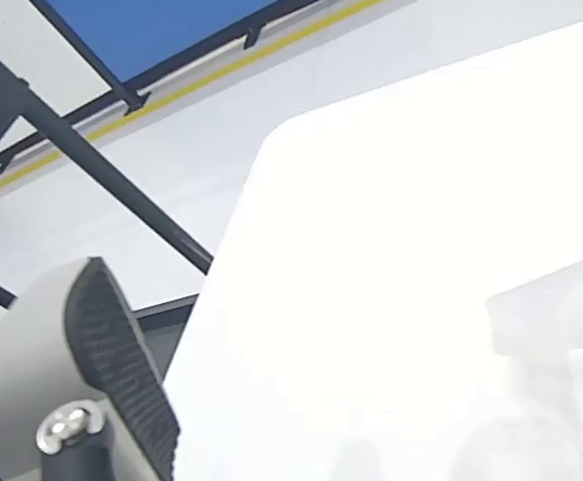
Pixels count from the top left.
How far away from the viewer does the spot at (381, 78) sit, in feet? Tell me briefly. Answer: Estimated at 5.6 feet.
Does the spot at (151, 14) lie farther from the camera than the spot at (286, 457)? Answer yes or no. Answer: yes
How far into the scene is the spot at (194, 172), counting from the camera, in feet? Tell me briefly. Answer: Maybe 6.6 feet.
distance from the spot at (260, 8) to the spot at (286, 457), in feet? Answer in a sentence. Answer: The distance is about 7.9 feet.
Would the spot at (260, 8) be more than 6 feet from the camera in this shot? Answer yes or no. Answer: yes
Give the 3D distance separating the spot at (381, 78) and the spot at (255, 41). Use feet. Tell me briefly. Answer: Best guess: 3.4 feet.
Need depth of the spot at (175, 34) from the camera. Use feet. Answer in a sentence. Answer: Its depth is about 8.3 feet.
What's the distance from my viewpoint to the spot at (255, 41), in feet? Tell me briefly. Answer: Estimated at 8.3 feet.
